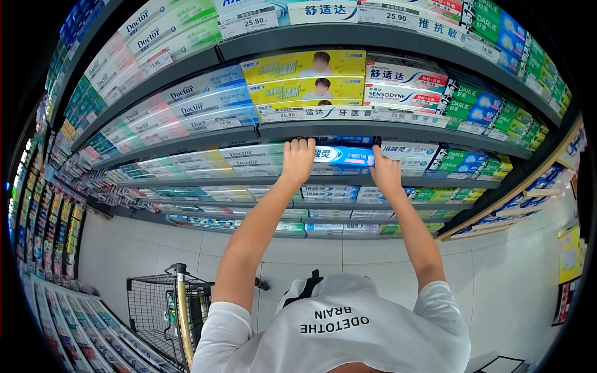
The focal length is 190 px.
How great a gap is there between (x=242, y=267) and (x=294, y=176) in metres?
0.235

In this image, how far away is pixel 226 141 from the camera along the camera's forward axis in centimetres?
54.6

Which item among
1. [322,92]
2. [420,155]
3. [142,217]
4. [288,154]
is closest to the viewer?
[322,92]

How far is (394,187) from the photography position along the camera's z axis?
0.410m

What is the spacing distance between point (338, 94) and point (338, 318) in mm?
400

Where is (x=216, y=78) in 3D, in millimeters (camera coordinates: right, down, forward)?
(-175, -239, 313)

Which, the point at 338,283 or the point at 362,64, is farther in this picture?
the point at 338,283

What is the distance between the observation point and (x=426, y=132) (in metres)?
0.440

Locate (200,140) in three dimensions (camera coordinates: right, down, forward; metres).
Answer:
(-0.333, -0.179, 0.555)

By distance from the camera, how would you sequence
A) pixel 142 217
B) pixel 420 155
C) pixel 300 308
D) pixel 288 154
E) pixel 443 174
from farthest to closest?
pixel 142 217 → pixel 443 174 → pixel 420 155 → pixel 288 154 → pixel 300 308

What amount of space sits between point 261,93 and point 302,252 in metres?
1.237

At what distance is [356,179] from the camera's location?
0.664 m

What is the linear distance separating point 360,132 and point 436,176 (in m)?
0.366

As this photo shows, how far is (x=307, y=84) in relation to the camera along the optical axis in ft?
1.092

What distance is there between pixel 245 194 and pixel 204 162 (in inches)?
11.95

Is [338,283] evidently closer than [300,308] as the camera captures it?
No

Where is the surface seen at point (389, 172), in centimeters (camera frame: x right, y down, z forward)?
(21.0, -5.1, 41.6)

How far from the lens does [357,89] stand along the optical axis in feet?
1.074

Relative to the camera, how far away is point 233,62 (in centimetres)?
29.0

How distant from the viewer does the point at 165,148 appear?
60.2cm

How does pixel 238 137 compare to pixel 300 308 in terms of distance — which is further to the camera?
pixel 238 137

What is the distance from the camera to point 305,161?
17.26 inches

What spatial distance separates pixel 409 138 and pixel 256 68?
421 mm
